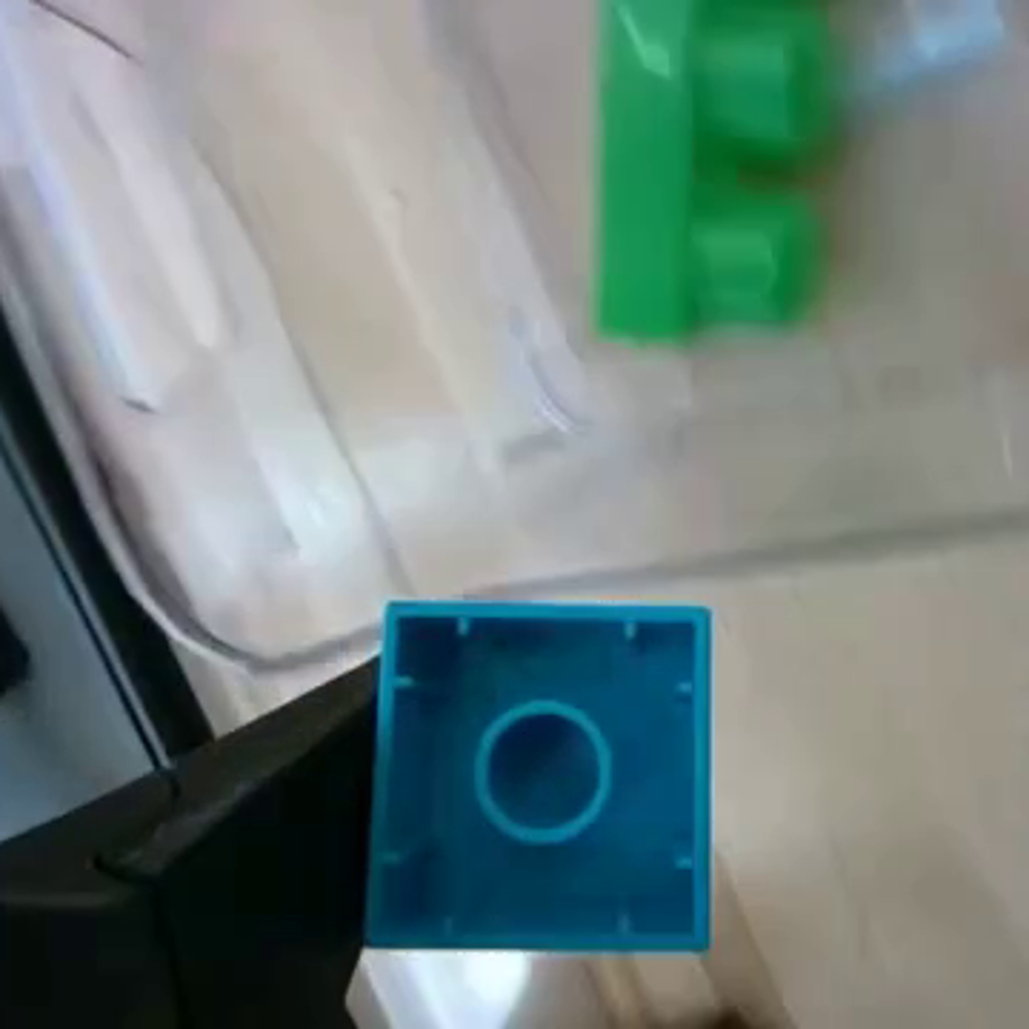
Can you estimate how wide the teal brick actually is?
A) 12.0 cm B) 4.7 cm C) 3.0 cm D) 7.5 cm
C

